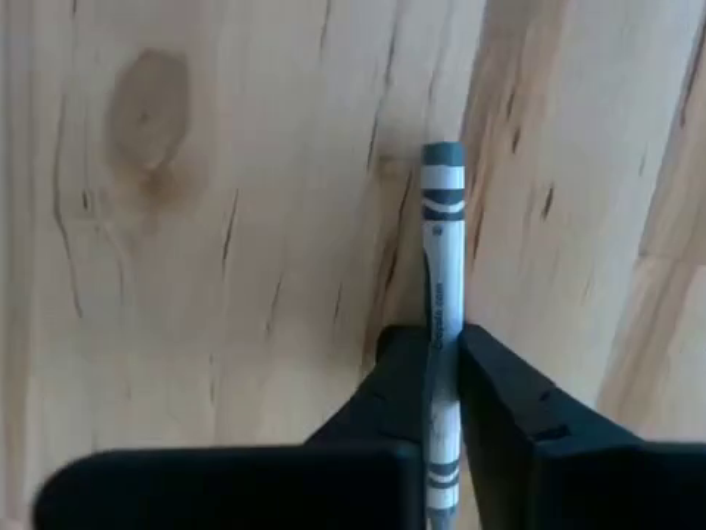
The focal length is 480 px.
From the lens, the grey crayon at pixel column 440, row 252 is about 8.7 centimetres away.
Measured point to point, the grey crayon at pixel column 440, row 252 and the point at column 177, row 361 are 5.9 centimetres apart.
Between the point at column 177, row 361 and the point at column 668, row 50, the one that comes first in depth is the point at column 668, row 50.
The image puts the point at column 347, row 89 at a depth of 8.7 centimetres.
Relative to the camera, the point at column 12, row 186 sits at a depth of 9.8 centimetres.
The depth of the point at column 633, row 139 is 8.4 centimetres.
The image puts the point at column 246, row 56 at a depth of 8.8 centimetres.
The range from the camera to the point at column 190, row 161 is 9.3 centimetres.
